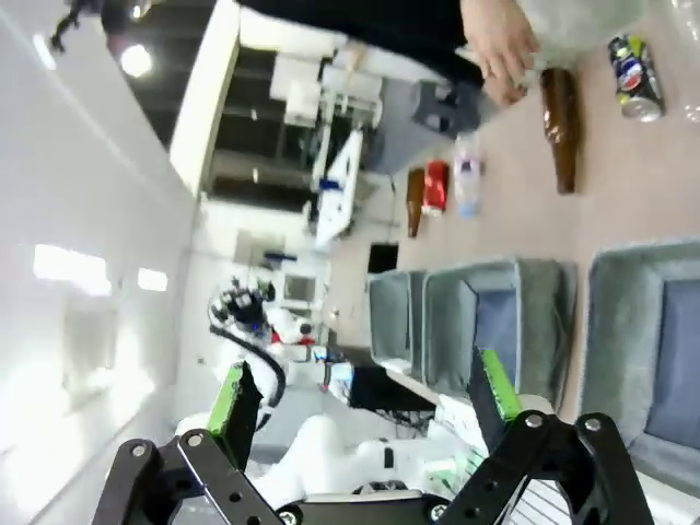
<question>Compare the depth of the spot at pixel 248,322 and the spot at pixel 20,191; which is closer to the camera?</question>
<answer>the spot at pixel 248,322</answer>
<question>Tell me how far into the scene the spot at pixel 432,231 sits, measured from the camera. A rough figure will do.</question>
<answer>93 centimetres</answer>
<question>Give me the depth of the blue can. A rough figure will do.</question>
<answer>27 centimetres</answer>
